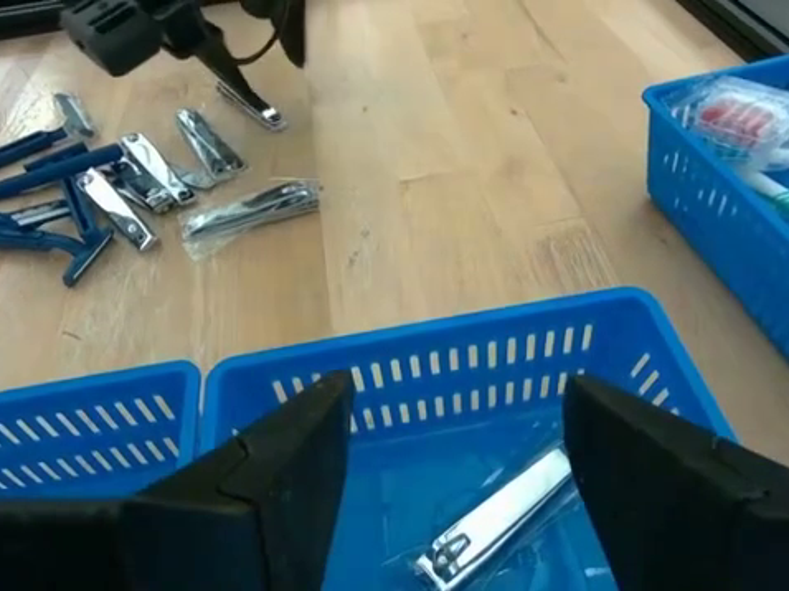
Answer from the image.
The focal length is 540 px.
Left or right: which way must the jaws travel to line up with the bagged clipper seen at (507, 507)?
Right
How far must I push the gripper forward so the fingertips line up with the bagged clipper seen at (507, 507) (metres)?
0.050 meters
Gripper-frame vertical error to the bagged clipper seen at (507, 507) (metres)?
Down by 0.075 meters
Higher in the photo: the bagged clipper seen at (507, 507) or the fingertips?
The fingertips
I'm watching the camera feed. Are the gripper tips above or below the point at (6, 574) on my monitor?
Above
